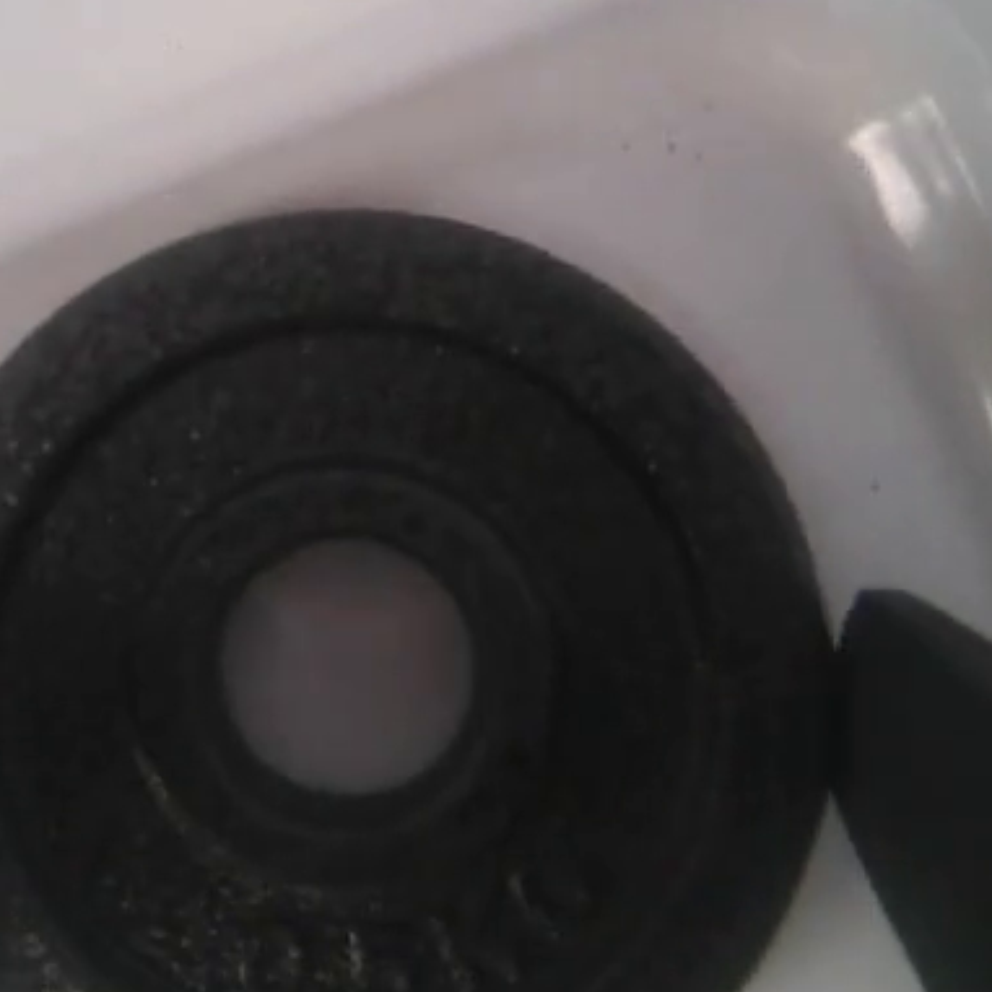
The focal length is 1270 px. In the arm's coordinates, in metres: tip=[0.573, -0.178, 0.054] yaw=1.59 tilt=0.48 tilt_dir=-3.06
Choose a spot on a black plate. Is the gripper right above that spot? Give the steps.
Black plate: pixel (359, 364)
Going straight down, the gripper lands at: (346, 674)
Error right in the picture ≈ 0.002 m
Error up in the picture ≈ 0.030 m
Picture right, in the arm's axes = (cos(yaw), sin(yaw)) = (cos(1.59), sin(1.59)) = (-0.019, 1.000)
Picture up, in the arm's axes = (-sin(yaw), cos(yaw)) = (-1.000, -0.019)
Move = error right × picture right + error up × picture up = 0.002 × (-0.019, 1.000) + 0.030 × (-1.000, -0.019) = (-0.030, 0.001) m
New position = tip + move = (0.573, -0.178) + (-0.030, 0.001) = (0.543, -0.177) m
Distance to move = √((-0.030)² + 0.001²) = 0.030 m
Lined up (within 0.02 m)? 0.030 ≥ 0.02, so no
